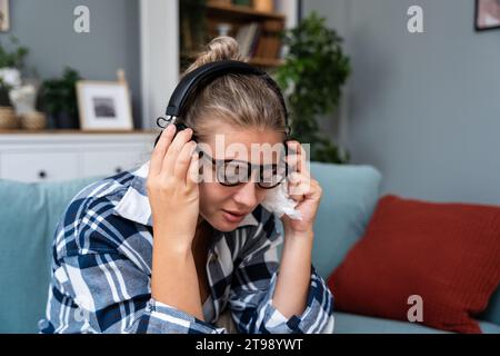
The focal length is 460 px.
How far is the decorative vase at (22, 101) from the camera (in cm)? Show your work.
Edge pixels: (22, 85), (22, 114)
Actual size across the view ~ 14.2 cm
Size in pixels = 114 - 85 = 29 px
Distance = focal length * actual size / size in pixels = 460 * 14.2 / 29 = 225.2 cm
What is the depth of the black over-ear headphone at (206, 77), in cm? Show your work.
Edge pixels: (156, 118), (288, 122)
Actual size across the view ~ 17.8 cm
Size in pixels = sqrt((288 - 156)**2 + (122 - 118)**2) = 132 px
Distance = focal length * actual size / size in pixels = 460 * 17.8 / 132 = 62.0 cm
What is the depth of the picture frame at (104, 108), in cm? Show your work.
Edge pixels: (77, 105), (131, 105)
Actual size across the view ~ 28.7 cm
Size in pixels = 131 - 77 = 54 px
Distance = focal length * actual size / size in pixels = 460 * 28.7 / 54 = 244.5 cm
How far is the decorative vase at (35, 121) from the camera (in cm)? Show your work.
Edge pixels: (20, 120), (46, 120)
Actual size across the view ~ 12.4 cm
Size in pixels = 46 - 20 = 26 px
Distance = focal length * actual size / size in pixels = 460 * 12.4 / 26 = 219.4 cm
